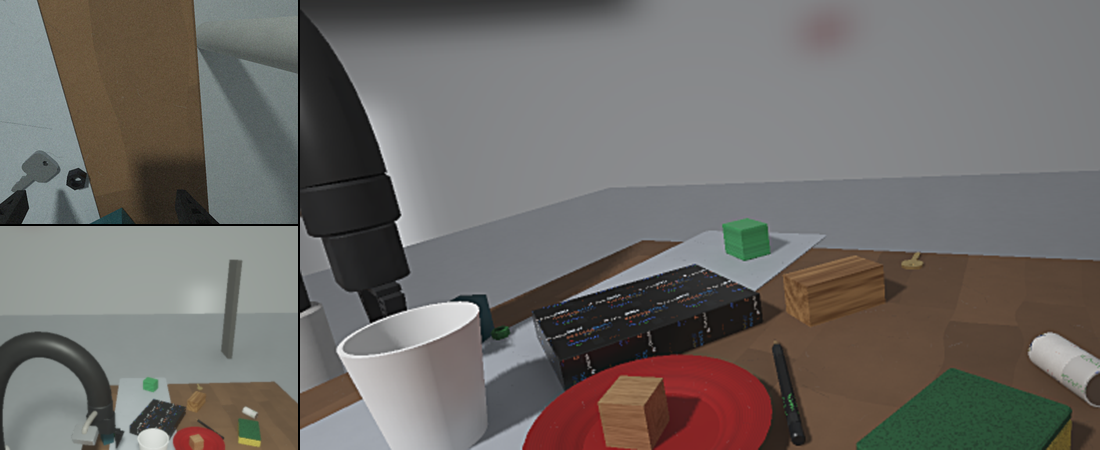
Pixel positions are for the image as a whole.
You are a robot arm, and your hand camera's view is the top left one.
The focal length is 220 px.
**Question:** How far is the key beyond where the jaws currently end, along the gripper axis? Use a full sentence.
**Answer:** The approach depth from the fingertips to the key is about 3.2 cm.

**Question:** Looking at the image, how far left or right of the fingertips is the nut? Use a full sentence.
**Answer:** With respect to the gripper tips, the lateral displacement of the nut is 2.2 cm left.

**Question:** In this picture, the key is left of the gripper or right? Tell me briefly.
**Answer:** The key lies to the gripper's left.

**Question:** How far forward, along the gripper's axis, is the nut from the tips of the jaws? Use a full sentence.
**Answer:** Along the gripper's pointing direction, the nut lies ahead of the fingertips by 3.4 cm.

